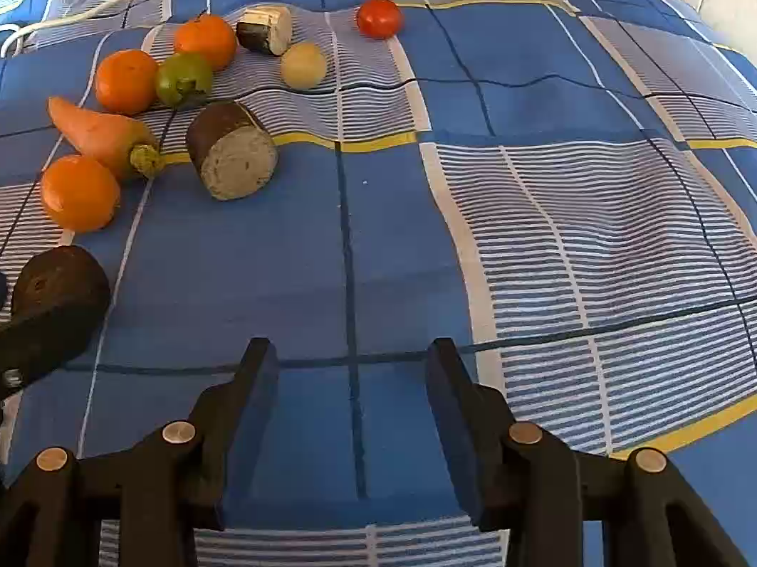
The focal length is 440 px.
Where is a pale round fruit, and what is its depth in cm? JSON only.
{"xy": [302, 64], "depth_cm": 22.0}
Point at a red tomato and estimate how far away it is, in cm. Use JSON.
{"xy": [377, 19], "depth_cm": 25.1}
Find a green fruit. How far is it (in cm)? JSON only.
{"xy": [183, 74], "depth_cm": 21.0}
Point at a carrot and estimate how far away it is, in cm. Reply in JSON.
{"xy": [124, 144], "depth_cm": 17.5}
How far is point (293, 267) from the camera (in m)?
0.16
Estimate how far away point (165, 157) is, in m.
0.20
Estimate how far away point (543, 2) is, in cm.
29.1
